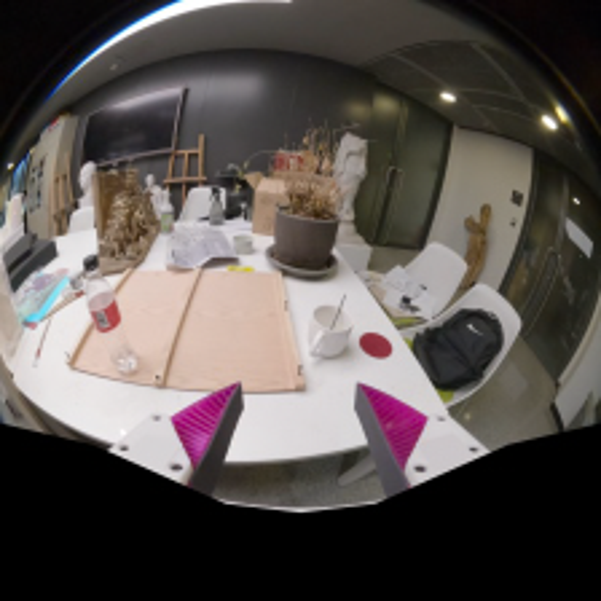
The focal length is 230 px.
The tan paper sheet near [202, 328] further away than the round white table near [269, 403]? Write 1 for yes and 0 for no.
1
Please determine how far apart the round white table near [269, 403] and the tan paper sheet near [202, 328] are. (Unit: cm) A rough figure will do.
25 centimeters
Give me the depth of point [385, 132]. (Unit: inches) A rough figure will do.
101 inches
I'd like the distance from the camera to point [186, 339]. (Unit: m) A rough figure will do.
0.48 meters
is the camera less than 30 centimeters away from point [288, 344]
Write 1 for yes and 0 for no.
0
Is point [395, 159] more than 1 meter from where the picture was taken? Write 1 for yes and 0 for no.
1
